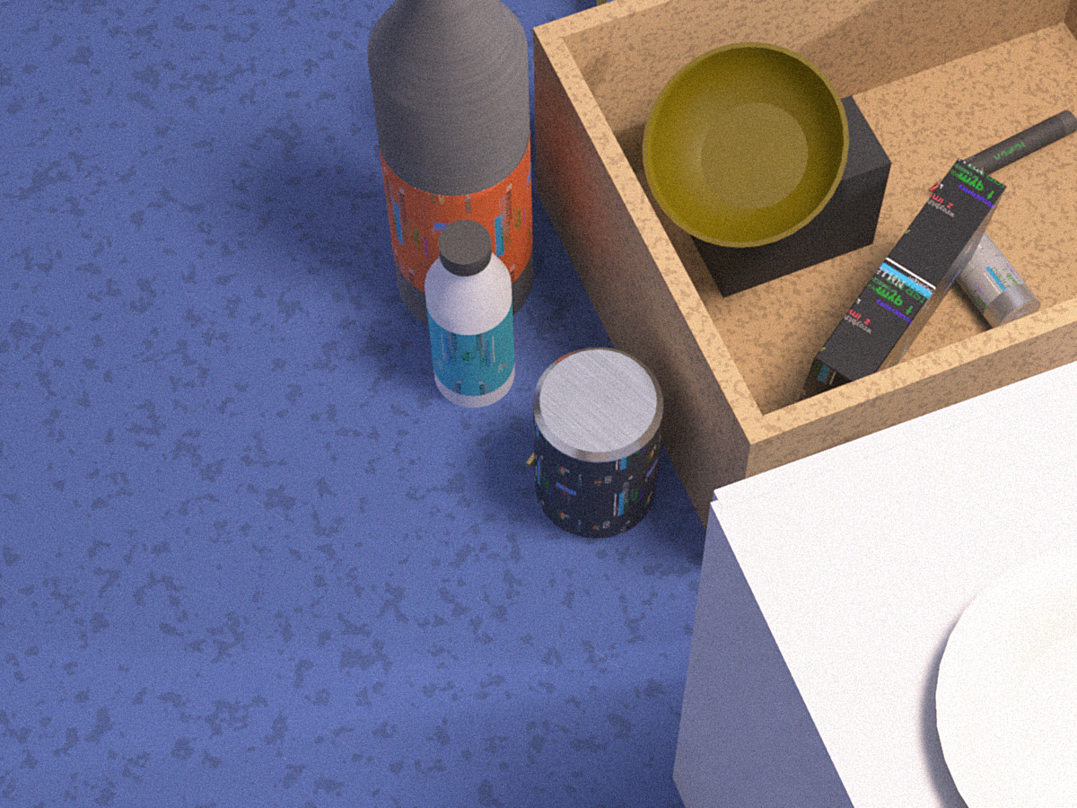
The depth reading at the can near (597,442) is 3.9 feet.
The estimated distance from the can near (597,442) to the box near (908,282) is 0.7 feet.
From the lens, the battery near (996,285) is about 4.3 feet away.
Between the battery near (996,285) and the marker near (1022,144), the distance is 0.4 feet.
